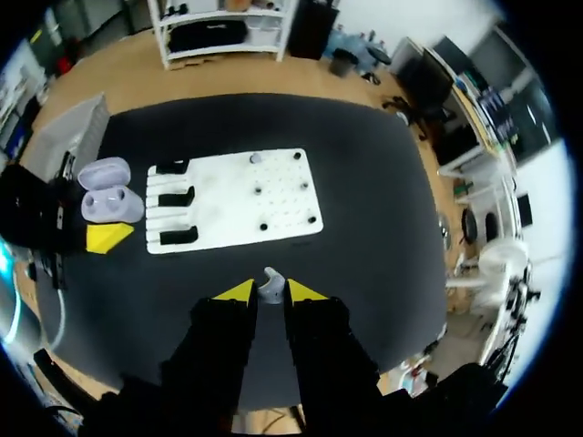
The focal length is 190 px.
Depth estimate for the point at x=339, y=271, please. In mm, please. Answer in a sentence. The depth is 312 mm.
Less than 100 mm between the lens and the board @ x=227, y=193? no
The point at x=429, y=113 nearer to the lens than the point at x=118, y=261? no
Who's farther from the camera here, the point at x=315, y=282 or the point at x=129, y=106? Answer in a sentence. The more distant is the point at x=129, y=106.
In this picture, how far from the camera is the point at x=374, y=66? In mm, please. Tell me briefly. 1539 mm, roughly.
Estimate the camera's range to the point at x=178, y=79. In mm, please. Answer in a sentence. That's 1272 mm.
